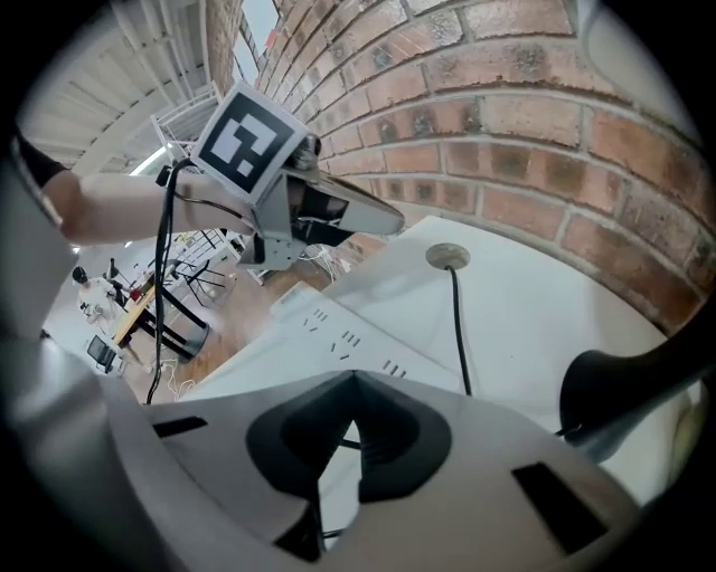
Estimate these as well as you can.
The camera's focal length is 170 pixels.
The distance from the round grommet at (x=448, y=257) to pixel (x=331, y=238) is 15.5 cm.
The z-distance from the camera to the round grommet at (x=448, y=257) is 21.0 cm.
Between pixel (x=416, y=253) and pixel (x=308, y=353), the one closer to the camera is pixel (x=308, y=353).
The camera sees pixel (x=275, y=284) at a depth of 162.7 cm.
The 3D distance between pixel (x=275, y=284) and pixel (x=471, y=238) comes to 172.9 cm.
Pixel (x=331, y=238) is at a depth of 19.4 cm.
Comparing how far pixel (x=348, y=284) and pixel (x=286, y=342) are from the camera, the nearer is pixel (x=286, y=342).
